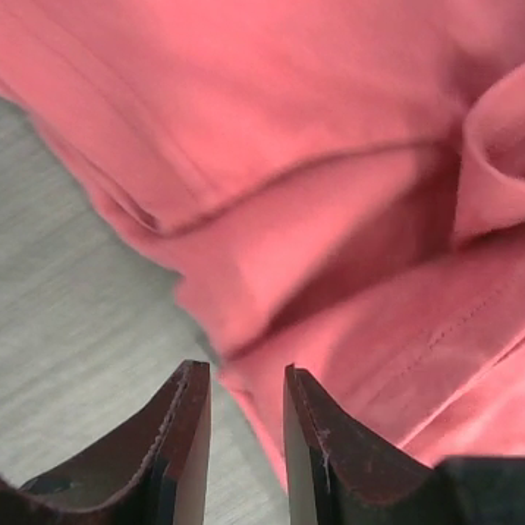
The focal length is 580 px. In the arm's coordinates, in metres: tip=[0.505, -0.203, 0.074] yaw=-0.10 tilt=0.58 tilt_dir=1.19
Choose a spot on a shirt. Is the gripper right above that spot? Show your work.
Shirt: at (404, 170)
Going straight down, the gripper lands at: (227, 333)
Offset right in the image ≈ 0.056 m
Offset up in the image ≈ 0.048 m
Image right, in the arm's axes = (cos(yaw), sin(yaw)) = (cos(-0.10), sin(-0.10)) = (0.995, -0.100)
Image up, in the arm's axes = (-sin(yaw), cos(yaw)) = (0.100, 0.995)
Move = offset right × image right + offset up × image up = 0.056 × (0.995, -0.100) + 0.048 × (0.100, 0.995) = (0.061, 0.042) m
Goal = tip + move = (0.505, -0.203) + (0.061, 0.042) = (0.566, -0.161) m
Length of the move = √(0.061² + 0.042²) = 0.074 m
Lined up (within 0.02 m)? 0.074 ≥ 0.02, so no
